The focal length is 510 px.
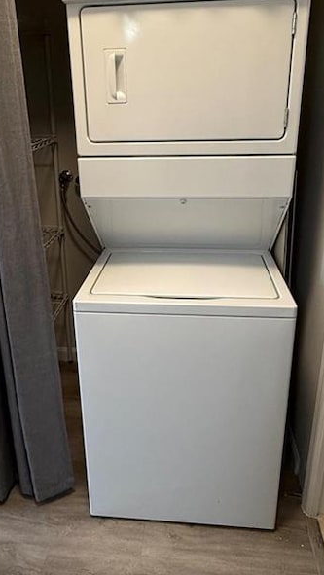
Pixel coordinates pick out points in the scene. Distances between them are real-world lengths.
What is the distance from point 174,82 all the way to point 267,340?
2.66 ft

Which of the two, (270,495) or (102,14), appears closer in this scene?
(102,14)

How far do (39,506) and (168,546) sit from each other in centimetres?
51

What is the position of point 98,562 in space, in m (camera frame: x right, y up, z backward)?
(-0.21, -0.89, -1.71)

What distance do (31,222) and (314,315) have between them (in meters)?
1.02

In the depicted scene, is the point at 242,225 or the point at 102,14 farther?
the point at 242,225

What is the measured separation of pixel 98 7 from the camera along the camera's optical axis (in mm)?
1428

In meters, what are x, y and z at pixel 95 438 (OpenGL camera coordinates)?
(-0.22, -0.49, -1.71)

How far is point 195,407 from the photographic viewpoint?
1.62 metres

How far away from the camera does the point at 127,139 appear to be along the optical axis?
1.56 m

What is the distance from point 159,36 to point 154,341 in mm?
905

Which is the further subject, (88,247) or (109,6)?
(88,247)

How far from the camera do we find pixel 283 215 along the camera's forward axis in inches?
66.7

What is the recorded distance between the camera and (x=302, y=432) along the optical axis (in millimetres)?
2008

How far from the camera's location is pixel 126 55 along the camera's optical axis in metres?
1.47

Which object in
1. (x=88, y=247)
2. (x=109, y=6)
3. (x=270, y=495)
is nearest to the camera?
(x=109, y=6)

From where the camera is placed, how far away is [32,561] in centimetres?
171

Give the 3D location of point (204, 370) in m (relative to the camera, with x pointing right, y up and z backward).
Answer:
(0.13, -0.25, -1.57)

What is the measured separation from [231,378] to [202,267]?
1.31 ft

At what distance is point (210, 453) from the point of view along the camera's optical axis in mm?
1682

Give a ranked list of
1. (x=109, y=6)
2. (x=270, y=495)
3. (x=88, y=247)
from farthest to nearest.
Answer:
1. (x=88, y=247)
2. (x=270, y=495)
3. (x=109, y=6)

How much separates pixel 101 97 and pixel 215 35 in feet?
1.25

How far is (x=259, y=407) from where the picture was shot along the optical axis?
5.23ft
